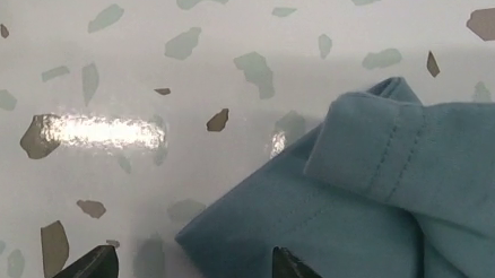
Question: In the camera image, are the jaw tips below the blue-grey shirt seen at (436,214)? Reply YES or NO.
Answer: YES

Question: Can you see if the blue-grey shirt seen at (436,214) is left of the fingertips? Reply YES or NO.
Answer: NO

